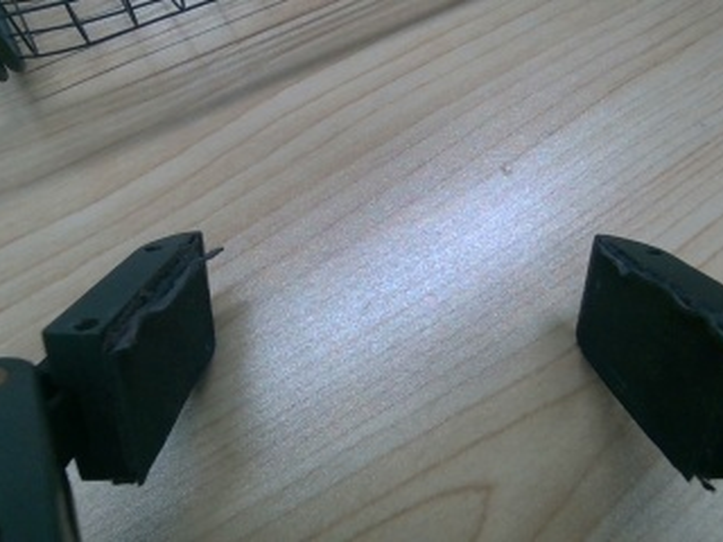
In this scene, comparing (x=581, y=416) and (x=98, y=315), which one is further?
(x=581, y=416)

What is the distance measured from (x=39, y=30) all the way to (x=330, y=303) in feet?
0.383

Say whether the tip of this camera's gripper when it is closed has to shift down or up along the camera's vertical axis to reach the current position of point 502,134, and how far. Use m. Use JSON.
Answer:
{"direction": "up", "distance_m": 0.031}

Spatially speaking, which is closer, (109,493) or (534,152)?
(109,493)

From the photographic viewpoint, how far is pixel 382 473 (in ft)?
0.307

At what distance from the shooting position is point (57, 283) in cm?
11.0

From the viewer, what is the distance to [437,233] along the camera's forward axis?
0.115 m

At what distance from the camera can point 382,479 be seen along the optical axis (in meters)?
0.093

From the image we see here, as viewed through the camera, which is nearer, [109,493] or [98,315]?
[98,315]

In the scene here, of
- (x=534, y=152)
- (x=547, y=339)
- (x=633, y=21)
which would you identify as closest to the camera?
(x=547, y=339)

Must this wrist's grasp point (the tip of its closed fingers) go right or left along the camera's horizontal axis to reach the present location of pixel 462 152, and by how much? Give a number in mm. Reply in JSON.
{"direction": "right", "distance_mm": 20}

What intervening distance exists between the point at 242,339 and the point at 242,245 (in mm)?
23

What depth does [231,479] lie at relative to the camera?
93 millimetres

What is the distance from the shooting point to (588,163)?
0.124 metres

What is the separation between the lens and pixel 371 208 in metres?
0.118

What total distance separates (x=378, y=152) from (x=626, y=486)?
9.2 centimetres

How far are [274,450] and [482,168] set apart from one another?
0.082 meters

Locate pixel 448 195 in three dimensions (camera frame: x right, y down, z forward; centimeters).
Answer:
(2.1, -1.9, 12.0)

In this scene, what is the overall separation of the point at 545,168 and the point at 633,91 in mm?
39

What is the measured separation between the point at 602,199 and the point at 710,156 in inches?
1.35

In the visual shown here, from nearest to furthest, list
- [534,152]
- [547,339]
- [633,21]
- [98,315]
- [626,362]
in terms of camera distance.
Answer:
[98,315], [626,362], [547,339], [534,152], [633,21]

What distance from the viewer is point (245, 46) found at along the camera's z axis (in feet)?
0.462

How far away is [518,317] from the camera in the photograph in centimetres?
10.7

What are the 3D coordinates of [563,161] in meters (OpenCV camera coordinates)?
(0.052, -0.028, 0.125)

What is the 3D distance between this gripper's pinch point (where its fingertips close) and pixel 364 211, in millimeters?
15

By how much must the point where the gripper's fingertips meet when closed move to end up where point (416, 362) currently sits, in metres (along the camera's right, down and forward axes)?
(0.006, 0.024, -0.005)

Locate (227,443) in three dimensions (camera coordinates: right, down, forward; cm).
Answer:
(-2.6, 3.4, 9.6)
